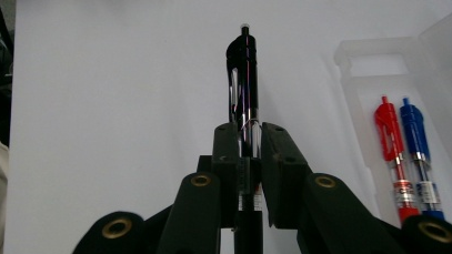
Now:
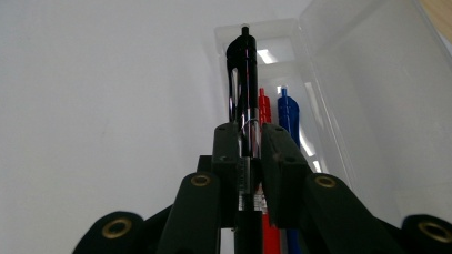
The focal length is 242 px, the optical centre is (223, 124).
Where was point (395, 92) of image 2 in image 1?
out of view
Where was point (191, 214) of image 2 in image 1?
on the gripper
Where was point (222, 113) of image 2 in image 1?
[349, 117]
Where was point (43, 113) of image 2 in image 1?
[186, 106]
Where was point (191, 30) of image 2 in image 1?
[310, 43]
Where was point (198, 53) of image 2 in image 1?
[319, 64]
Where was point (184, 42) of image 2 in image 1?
[305, 53]
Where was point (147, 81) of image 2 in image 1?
[275, 84]
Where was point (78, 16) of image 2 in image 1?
[206, 26]
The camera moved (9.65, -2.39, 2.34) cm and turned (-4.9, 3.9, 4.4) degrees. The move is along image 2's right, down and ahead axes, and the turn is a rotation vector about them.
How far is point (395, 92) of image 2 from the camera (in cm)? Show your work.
In image 1: out of view, so can't triangulate
Depth by eye ≈ 18.2 cm
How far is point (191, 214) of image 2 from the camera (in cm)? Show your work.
In image 1: it moves with the camera, so can't triangulate
Depth by eye ≈ 5.6 cm
